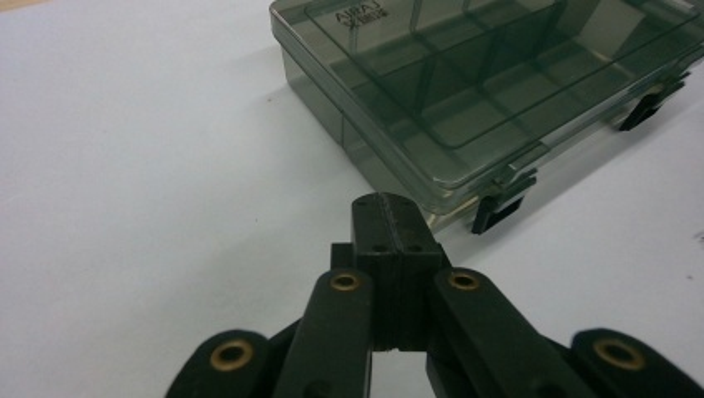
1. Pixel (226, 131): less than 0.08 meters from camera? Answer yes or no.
No
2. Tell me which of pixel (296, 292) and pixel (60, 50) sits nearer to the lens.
Pixel (296, 292)
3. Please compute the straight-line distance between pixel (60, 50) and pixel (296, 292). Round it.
Roughly 0.22 meters
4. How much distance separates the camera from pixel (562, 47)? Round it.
Roughly 0.24 meters
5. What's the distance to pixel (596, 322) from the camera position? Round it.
Roughly 0.15 meters
